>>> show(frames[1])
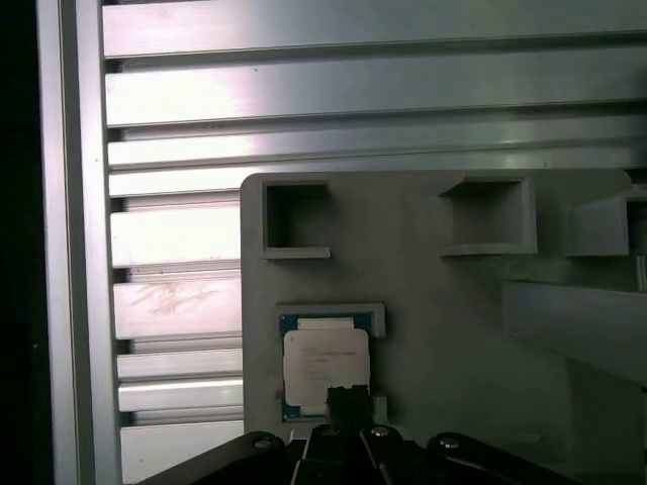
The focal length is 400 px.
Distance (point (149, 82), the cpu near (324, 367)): 7 inches.
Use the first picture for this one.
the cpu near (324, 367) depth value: 8 inches.
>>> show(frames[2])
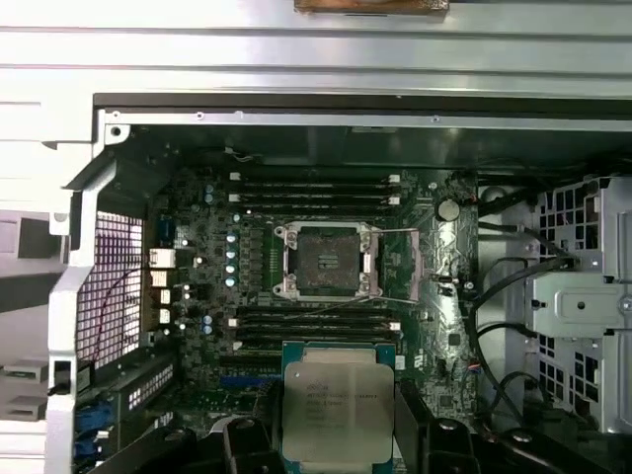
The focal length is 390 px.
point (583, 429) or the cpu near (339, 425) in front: The cpu near (339, 425).
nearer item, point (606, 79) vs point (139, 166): Point (139, 166).
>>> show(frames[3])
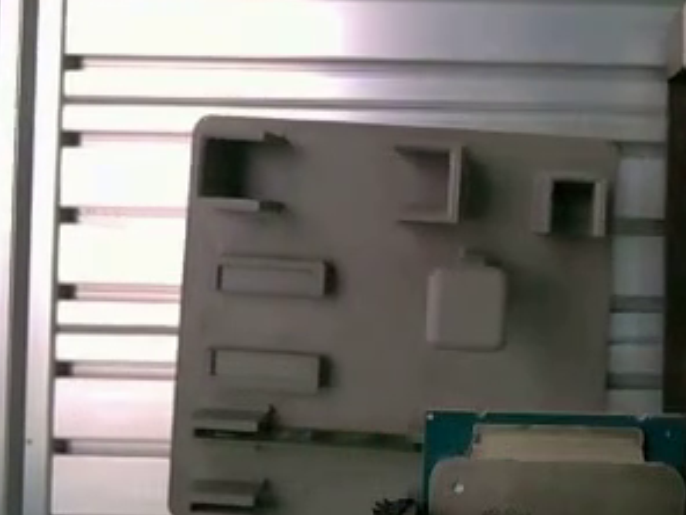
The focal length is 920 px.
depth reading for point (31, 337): 20 inches.
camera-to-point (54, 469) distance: 20 inches.
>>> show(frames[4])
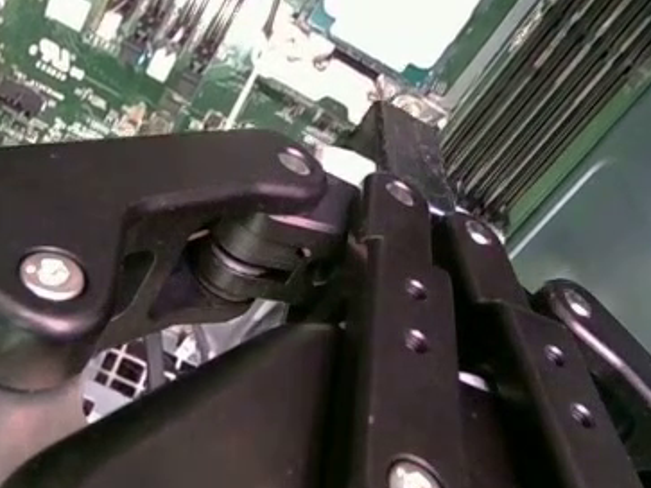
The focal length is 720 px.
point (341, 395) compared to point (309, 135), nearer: Point (341, 395).
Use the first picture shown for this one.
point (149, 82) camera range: 9 inches.
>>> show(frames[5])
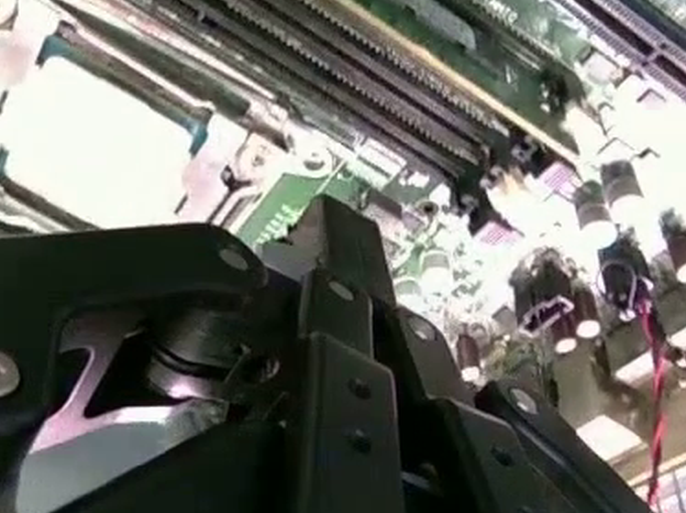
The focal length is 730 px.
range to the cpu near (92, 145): 7 inches.
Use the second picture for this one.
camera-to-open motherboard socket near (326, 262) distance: 15 inches.
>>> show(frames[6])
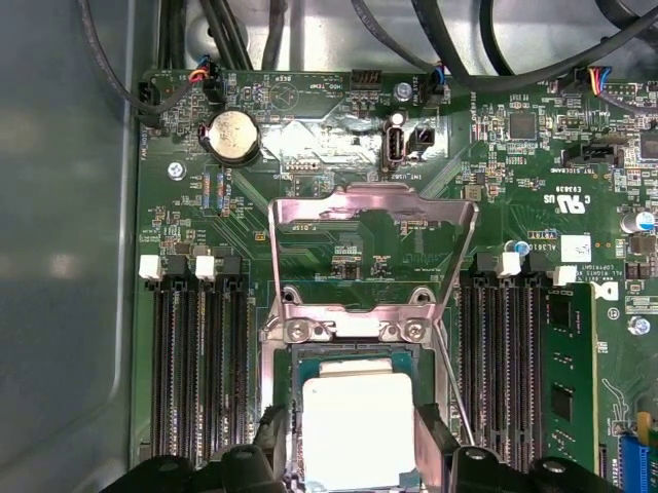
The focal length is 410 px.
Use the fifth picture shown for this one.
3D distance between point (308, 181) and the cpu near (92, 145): 2 inches.
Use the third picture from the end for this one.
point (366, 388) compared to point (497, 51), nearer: Point (366, 388).
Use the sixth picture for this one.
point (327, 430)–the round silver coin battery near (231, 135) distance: 5 inches.
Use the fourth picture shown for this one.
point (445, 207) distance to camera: 5 inches.
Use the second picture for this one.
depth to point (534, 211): 15 inches.
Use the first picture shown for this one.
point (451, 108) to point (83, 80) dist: 8 inches.
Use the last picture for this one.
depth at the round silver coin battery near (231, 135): 6 inches.
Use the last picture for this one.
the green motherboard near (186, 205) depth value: 7 inches.
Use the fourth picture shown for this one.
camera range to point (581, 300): 5 inches.
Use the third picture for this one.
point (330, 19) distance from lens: 19 inches.
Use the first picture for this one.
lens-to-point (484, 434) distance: 9 inches.
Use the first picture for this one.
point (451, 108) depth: 9 inches.
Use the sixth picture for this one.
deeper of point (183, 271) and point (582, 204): Point (582, 204).
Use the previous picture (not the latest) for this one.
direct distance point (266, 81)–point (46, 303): 4 inches.
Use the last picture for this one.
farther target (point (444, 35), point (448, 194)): Point (448, 194).
